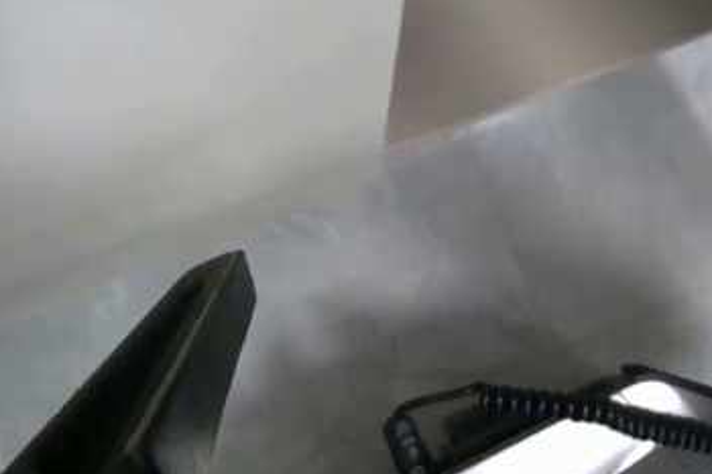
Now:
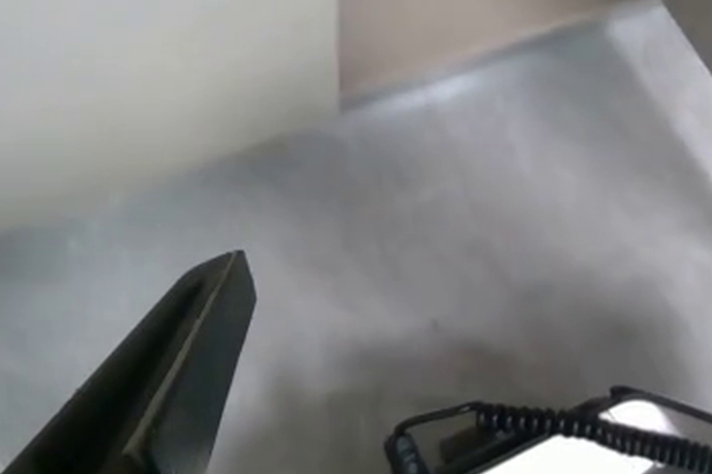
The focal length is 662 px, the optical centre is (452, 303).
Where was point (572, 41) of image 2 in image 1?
[621, 70]
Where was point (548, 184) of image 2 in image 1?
[594, 228]
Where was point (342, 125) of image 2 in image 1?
[381, 172]
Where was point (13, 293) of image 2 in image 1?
[37, 364]
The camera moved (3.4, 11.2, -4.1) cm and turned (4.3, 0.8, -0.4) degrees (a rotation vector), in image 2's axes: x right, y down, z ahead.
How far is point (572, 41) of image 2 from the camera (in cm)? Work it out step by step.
Same point in image 1: (621, 70)
Lens distortion: small
Without the rotation = (621, 70) rotated by (-4.3, -0.8, 0.4) degrees = (609, 126)
Parallax in y = 126 - 41 = 85 px
Pixels from centre = 126 - 303 = -177 px
Depth = (focal length * move down - pixels from centre * move ahead) / parallax = (662 * 11.2 - (-177) * (-4.1)) / 85 = (7414.4 - 725.7) / 85 = 6688.7 / 85 = 78.7 cm
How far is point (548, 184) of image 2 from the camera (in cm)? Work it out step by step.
Same point in image 1: (594, 228)
Lens distortion: small
Without the rotation = (594, 228) rotated by (-4.3, -0.8, 0.4) degrees = (584, 279)
Parallax in y = 279 - 184 = 95 px
Pixels from centre = 279 - 303 = -24 px
Depth = (focal length * move down - pixels from centre * move ahead) / parallax = (662 * 11.2 - (-24) * (-4.1)) / 95 = (7414.4 - 98.4) / 95 = 7316 / 95 = 77.0 cm
